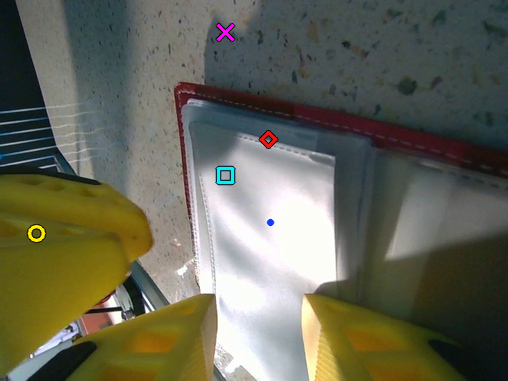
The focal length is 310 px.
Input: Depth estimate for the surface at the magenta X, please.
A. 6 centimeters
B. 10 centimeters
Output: B
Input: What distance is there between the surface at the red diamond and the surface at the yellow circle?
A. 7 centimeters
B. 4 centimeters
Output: A
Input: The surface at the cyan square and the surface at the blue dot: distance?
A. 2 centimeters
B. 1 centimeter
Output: A
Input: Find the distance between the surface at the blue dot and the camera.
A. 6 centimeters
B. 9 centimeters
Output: B
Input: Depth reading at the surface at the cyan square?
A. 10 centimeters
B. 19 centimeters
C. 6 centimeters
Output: A
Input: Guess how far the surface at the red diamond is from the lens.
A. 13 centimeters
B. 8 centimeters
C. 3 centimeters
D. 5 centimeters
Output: B
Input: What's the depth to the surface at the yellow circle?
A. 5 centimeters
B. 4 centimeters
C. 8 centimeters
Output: C
